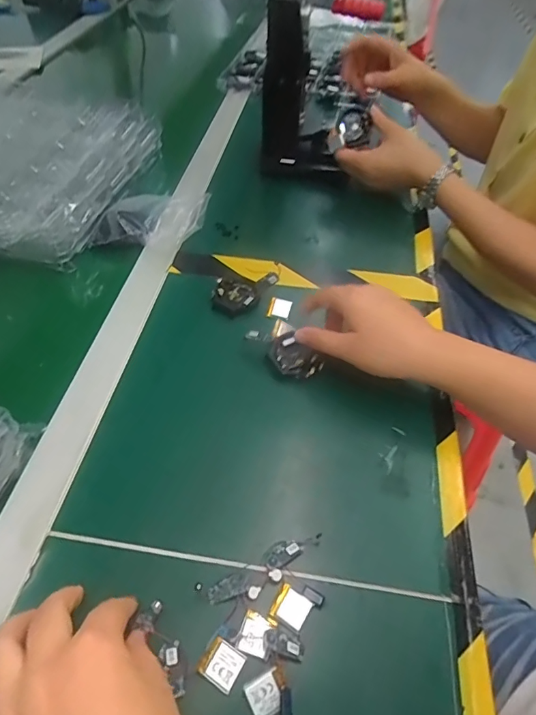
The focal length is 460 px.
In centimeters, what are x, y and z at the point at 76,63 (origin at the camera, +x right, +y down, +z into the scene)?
(-50.5, -77.3, 121.4)

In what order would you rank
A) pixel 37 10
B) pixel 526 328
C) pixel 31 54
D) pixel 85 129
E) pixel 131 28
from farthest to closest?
1. pixel 131 28
2. pixel 37 10
3. pixel 31 54
4. pixel 526 328
5. pixel 85 129

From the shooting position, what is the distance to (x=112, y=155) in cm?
58.5

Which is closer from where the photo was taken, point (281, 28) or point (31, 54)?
point (281, 28)

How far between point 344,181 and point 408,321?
32.2 centimetres

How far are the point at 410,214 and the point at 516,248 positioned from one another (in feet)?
0.44

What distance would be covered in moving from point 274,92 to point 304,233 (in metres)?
0.18

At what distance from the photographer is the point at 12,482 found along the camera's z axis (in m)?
0.36

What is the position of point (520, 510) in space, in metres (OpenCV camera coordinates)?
(0.606, 0.367, 1.107)

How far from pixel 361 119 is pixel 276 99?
0.12 metres

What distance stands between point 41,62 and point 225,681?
1112 mm

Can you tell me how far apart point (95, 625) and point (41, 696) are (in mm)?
34

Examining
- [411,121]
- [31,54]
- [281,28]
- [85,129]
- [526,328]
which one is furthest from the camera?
[31,54]

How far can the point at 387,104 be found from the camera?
0.75 m

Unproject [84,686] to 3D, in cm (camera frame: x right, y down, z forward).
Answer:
(-8.1, 14.6, 20.5)

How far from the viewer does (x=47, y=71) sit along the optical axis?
118.5 cm

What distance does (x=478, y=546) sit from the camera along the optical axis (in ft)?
3.59

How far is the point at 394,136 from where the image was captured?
1.902ft

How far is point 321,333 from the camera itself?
402mm

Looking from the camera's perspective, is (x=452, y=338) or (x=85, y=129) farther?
(x=85, y=129)

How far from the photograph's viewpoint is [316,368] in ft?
1.42

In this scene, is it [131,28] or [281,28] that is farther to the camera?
[131,28]

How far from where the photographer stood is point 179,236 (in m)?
0.52
